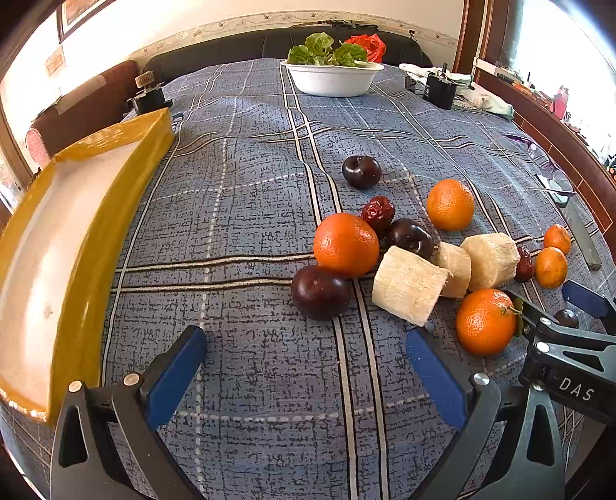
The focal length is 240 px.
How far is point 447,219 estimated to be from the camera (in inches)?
5.27

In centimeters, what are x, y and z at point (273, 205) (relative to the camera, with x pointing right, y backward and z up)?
(-2.3, -16.2, 3.7)

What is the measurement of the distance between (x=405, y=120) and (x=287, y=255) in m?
0.25

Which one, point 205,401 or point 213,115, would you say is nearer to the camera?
point 205,401

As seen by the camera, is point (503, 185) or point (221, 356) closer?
point (221, 356)

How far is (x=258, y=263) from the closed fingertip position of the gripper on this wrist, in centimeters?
4.3

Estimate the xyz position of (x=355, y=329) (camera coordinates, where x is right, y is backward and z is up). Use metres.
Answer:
(0.024, -0.114, -0.035)

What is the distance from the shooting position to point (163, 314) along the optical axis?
0.382ft

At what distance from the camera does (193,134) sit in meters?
0.23

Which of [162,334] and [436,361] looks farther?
[162,334]

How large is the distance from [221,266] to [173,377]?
2.95 inches

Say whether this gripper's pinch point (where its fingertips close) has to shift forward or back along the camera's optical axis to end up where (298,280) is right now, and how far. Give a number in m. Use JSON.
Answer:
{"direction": "back", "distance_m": 0.025}

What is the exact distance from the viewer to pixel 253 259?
137 mm

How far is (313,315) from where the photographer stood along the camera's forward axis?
10.6 cm

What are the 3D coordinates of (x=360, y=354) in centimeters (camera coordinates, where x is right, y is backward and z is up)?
(2.6, -10.7, -4.6)

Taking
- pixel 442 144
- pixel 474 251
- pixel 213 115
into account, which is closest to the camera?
pixel 474 251

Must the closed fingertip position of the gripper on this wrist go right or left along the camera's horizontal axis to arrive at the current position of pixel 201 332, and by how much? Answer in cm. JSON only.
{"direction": "left", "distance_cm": 5.1}

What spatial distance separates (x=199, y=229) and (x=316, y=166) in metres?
0.11

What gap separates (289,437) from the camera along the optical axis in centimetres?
8.4

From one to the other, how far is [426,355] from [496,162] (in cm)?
28.5

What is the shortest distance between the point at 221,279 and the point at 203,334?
0.117 feet

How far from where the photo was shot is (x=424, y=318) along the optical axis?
0.300 feet

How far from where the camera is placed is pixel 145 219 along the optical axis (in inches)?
6.20

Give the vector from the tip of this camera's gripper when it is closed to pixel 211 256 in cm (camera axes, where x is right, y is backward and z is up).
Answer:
(-5.8, -0.7, 3.6)

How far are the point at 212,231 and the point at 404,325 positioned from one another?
0.13 meters

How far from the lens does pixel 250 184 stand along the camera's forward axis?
0.568ft

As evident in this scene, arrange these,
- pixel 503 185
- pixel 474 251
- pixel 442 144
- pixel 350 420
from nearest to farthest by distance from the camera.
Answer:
pixel 350 420, pixel 474 251, pixel 503 185, pixel 442 144
